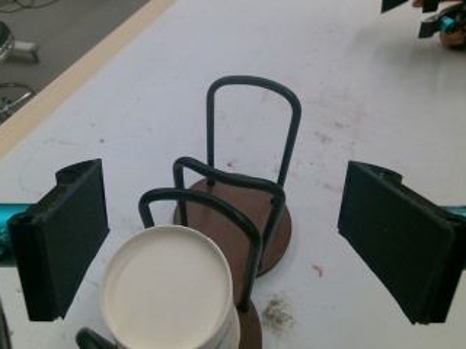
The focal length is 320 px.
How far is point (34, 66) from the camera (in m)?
1.55
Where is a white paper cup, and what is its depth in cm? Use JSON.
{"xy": [168, 309], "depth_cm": 12.4}
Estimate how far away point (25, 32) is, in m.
1.78
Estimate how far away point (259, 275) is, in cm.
26.1
